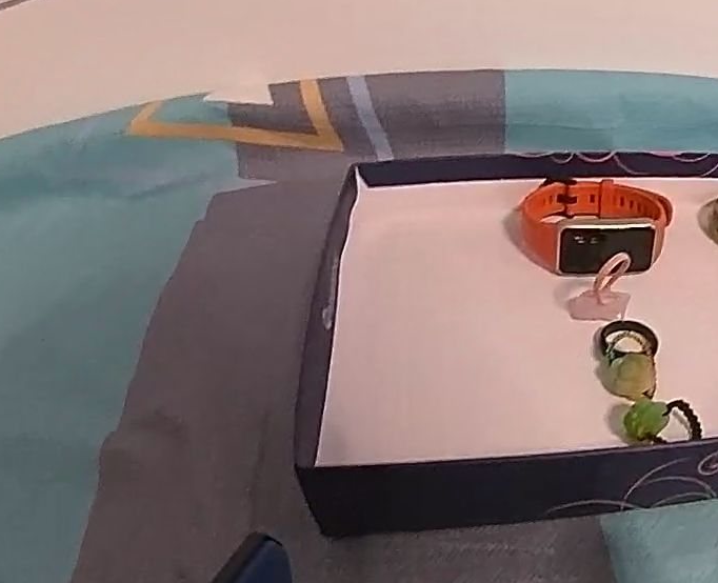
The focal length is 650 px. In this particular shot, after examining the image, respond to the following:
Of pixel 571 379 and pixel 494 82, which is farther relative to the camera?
pixel 494 82

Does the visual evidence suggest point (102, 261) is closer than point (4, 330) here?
No

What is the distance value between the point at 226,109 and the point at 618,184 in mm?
240

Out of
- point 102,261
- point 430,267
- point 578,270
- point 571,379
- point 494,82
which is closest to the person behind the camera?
point 571,379

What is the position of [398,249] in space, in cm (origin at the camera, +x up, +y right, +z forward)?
(1.9, 1.8, 29.8)

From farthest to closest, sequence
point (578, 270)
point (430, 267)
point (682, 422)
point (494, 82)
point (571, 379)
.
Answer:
point (494, 82) → point (430, 267) → point (578, 270) → point (571, 379) → point (682, 422)

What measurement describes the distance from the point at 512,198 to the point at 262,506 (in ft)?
0.633

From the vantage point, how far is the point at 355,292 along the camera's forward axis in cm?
27.4

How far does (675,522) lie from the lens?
164 mm

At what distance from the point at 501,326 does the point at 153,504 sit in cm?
14.4

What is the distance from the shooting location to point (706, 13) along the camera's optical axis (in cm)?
33.4

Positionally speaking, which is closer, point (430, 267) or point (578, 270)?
point (578, 270)

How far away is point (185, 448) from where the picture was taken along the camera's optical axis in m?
0.218

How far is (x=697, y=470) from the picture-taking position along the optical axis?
157 mm

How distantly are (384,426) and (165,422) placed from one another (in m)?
0.083

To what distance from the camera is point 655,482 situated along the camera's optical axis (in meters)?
0.160

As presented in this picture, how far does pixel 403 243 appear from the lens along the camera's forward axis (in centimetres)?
30.1

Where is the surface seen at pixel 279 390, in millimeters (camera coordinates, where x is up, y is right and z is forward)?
(-35, -30, 234)

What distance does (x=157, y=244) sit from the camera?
1.118ft

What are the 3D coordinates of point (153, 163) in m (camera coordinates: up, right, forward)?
(0.084, -0.139, 0.410)

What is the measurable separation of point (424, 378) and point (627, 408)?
0.072 metres

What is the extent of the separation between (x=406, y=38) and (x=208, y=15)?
0.127 meters

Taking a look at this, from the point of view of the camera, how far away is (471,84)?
37.1 centimetres
